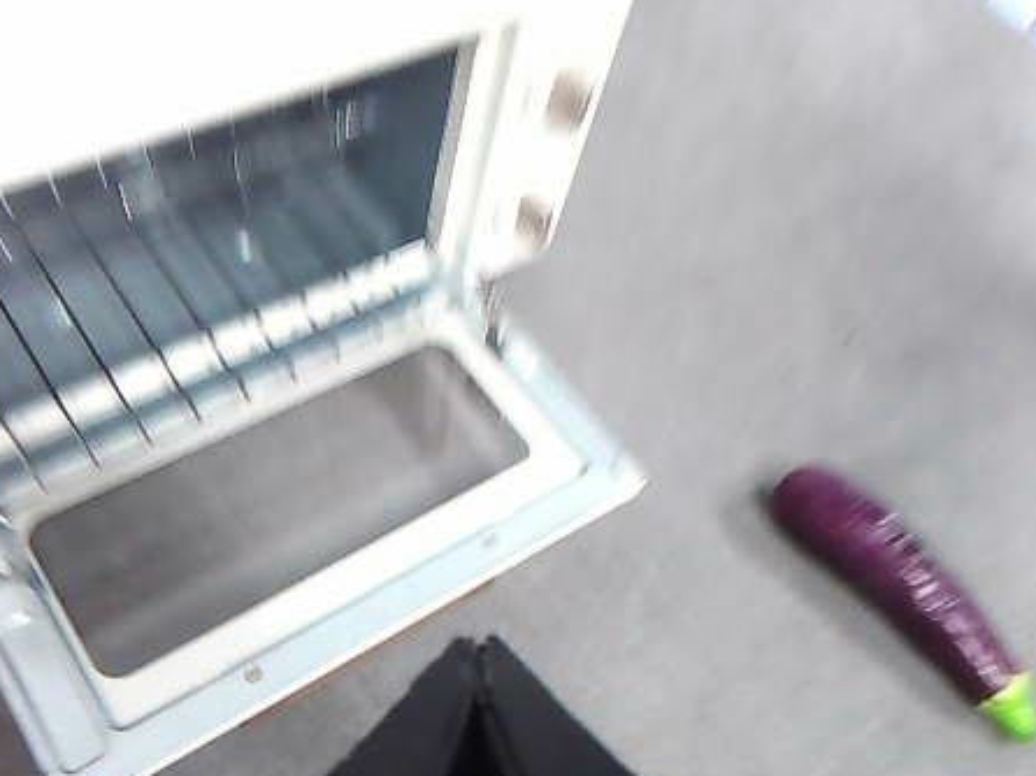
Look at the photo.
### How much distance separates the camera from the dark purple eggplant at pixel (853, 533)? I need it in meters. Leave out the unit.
0.528

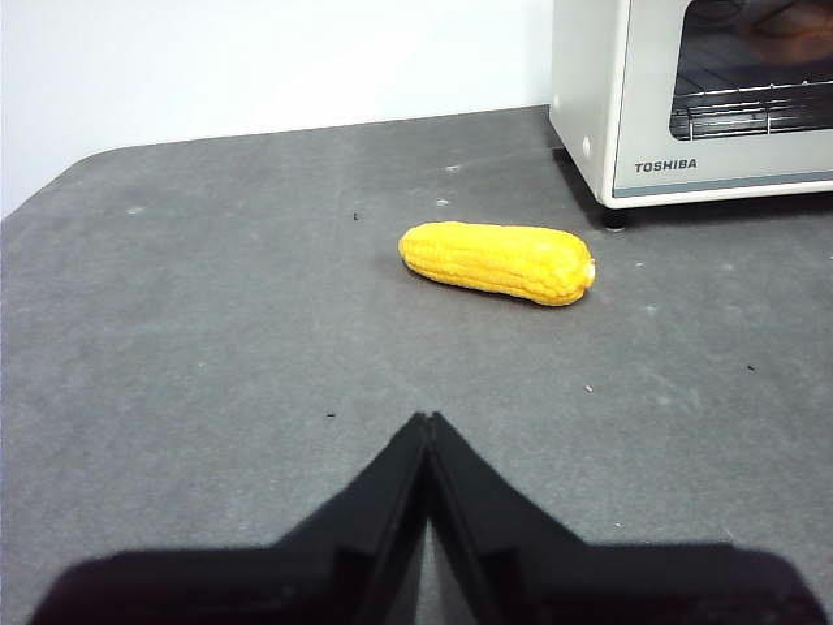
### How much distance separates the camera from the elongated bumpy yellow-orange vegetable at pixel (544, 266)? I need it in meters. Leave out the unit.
0.343

